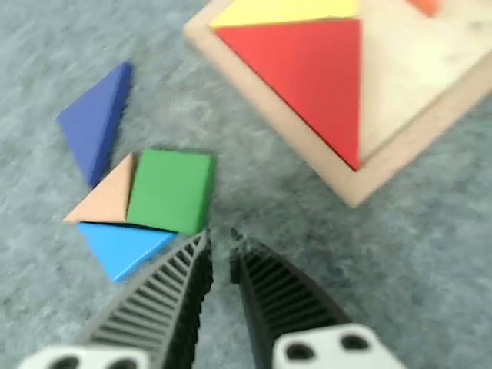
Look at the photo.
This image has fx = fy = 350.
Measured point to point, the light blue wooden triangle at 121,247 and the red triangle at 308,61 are 117 mm apart.
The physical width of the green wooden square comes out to 36 mm.
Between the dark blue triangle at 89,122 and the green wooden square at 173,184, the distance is 57 mm.
